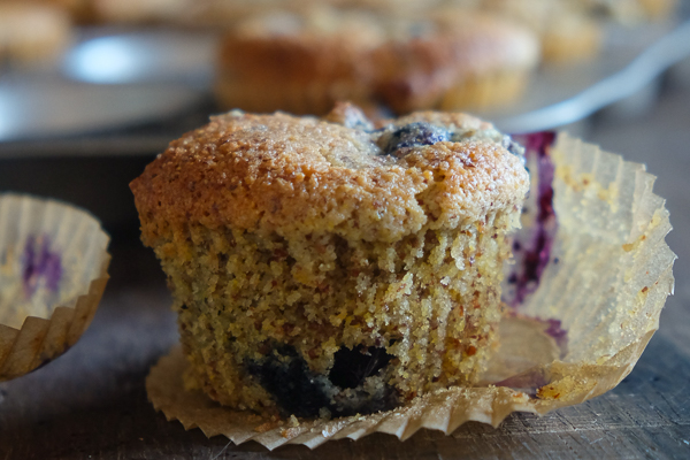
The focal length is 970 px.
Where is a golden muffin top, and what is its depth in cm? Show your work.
Position in the image: (330, 176)
Opposite edges: (133, 183), (523, 166)
Size in pixels = √((523 - 133)² + (183 - 166)²) = 390 px
True size ≈ 6.1 cm
Depth = focal length · true size / size in pixels = 970 · 6.1 / 390 = 15.2 cm
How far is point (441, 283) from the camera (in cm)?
15.5
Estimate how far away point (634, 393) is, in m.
0.166
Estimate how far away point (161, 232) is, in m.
0.158
